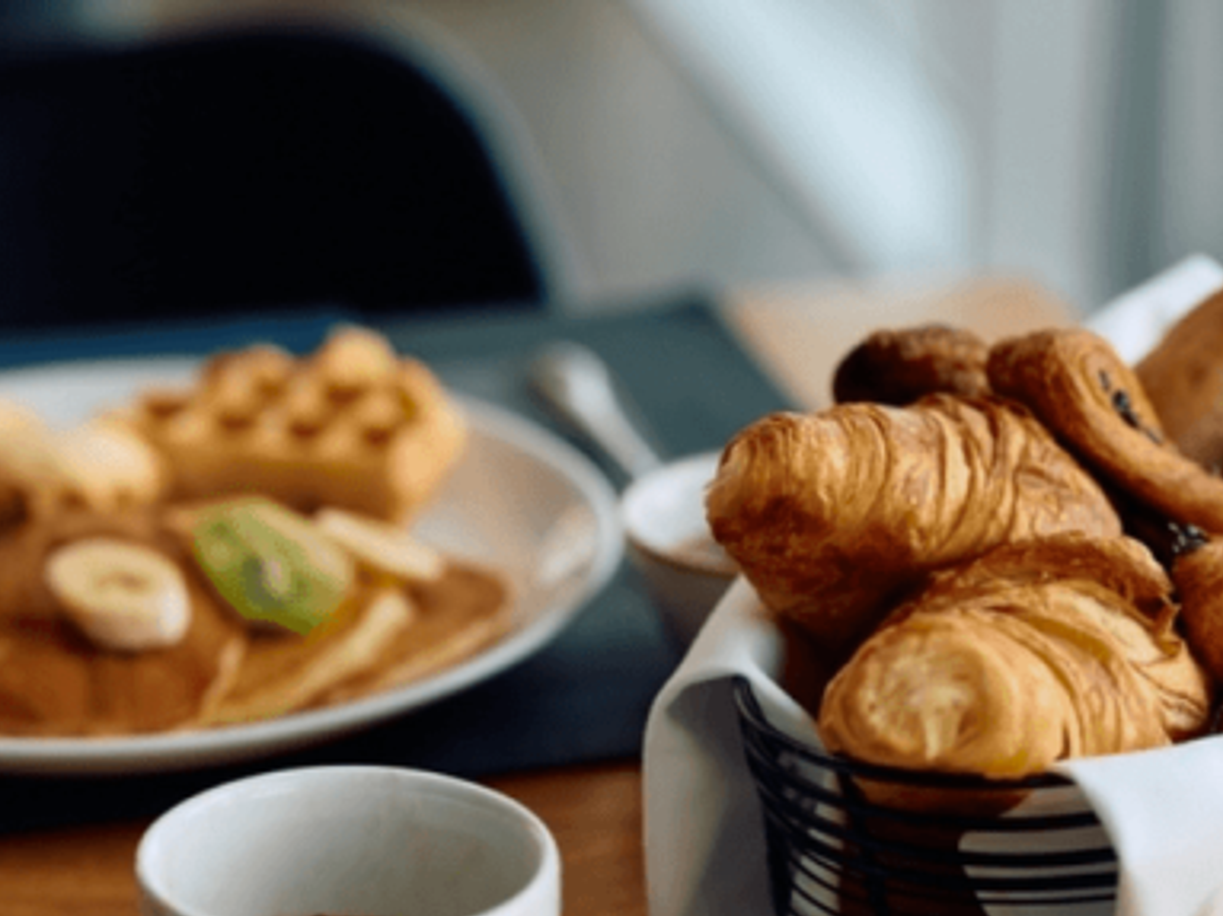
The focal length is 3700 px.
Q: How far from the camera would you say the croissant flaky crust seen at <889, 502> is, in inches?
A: 31.2 inches
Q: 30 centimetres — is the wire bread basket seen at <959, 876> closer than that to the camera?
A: no
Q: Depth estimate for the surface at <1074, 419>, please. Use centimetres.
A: 82.7 centimetres
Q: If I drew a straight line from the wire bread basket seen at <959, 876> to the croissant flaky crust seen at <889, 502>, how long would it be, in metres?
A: 0.081 metres
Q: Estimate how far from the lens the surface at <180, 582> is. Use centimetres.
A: 100.8 centimetres
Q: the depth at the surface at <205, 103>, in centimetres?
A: 153.1 centimetres
